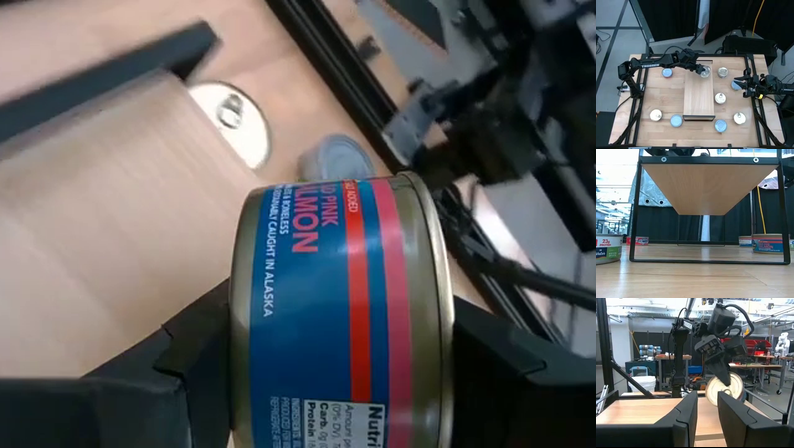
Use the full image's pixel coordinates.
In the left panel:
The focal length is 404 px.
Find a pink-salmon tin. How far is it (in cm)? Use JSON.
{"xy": [347, 313], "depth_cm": 7.6}
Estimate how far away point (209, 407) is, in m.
0.071
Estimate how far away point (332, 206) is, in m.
0.088
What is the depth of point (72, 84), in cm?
12.3
